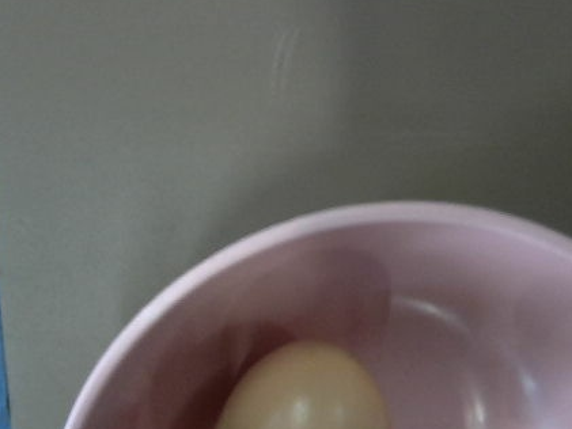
Quick one: the point at x=310, y=25 nearer the lens than the point at x=102, y=395? Write 1 for yes and 0 for no.
0
what is distance of the point at x=265, y=98 to the camera
Looks like 6.4 in.
How far is the point at x=220, y=401 to the point at x=102, y=395?
They're about 2.0 in apart.
Give me the direct distance from the point at x=310, y=25 to the point at x=67, y=212.
Approximately 3.1 in.
